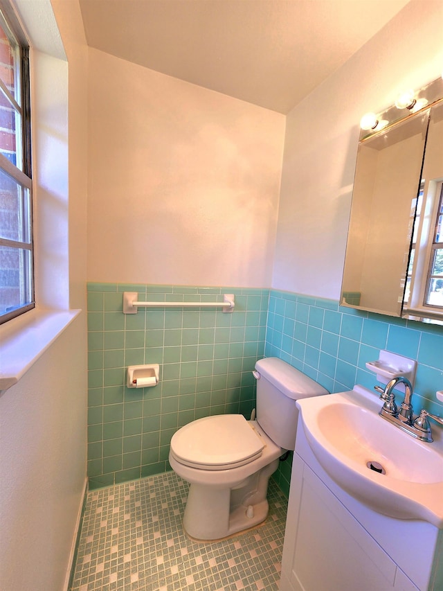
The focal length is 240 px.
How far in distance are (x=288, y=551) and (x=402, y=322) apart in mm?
1086

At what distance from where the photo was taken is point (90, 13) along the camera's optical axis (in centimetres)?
105

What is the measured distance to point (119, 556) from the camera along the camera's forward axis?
3.84 feet

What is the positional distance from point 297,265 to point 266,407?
2.97ft

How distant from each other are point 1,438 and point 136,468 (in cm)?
143

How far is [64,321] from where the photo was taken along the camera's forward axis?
84 centimetres

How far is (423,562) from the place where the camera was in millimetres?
559

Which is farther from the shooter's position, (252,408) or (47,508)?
(252,408)

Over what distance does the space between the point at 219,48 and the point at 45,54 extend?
0.79 metres

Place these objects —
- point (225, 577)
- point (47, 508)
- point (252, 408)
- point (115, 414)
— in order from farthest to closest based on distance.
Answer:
point (252, 408) > point (115, 414) > point (225, 577) > point (47, 508)

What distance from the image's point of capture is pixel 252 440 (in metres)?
1.30

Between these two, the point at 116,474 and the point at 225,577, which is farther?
the point at 116,474

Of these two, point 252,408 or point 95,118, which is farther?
point 252,408

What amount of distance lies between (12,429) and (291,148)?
6.26ft

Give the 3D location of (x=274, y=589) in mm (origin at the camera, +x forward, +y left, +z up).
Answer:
(1084, -241, -1334)

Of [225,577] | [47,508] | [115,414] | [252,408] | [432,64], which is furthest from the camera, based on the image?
[252,408]

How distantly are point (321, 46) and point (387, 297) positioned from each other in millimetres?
1237

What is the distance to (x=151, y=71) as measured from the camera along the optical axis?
1340mm

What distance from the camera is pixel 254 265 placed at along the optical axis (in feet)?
5.66

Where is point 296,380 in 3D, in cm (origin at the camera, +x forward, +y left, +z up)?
(133, -42, -47)

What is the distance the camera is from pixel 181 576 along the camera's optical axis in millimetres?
1110

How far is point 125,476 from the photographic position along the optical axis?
1560 mm

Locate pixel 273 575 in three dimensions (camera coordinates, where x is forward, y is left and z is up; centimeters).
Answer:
(113, -25, -133)
